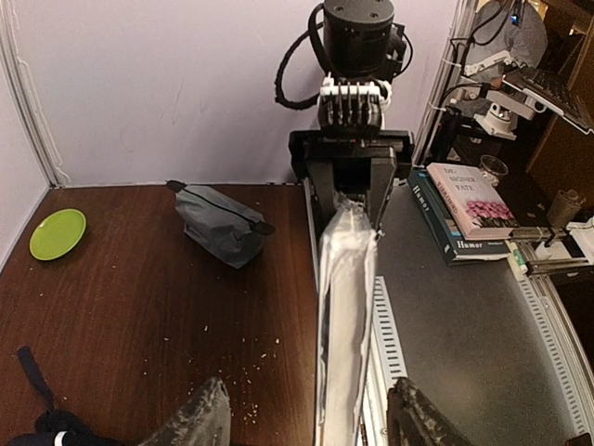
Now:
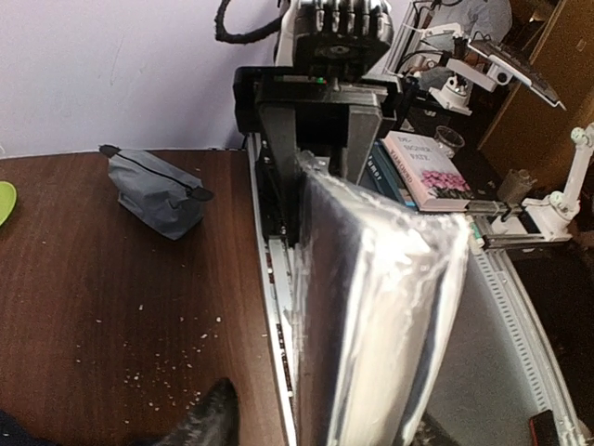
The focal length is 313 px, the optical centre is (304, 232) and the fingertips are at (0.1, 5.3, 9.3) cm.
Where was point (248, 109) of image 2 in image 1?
[300, 161]
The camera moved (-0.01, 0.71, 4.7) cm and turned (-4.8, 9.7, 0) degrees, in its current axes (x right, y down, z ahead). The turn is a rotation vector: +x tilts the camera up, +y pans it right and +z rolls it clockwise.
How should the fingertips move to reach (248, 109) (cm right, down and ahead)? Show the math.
In image 1: (300, 161)
Lens distortion: too large to triangulate
Estimated depth ≈ 18.6 cm
Right of the camera ≈ -3.6 cm
Down from the camera ≈ -7.8 cm
From the fingertips = (right, down, depth) − fingertips = (-3.6, -7.8, 18.6) − (0.1, 5.3, 9.3) = (-3.7, -13.1, 9.3) cm
Would the fingertips close on that exact spot? no
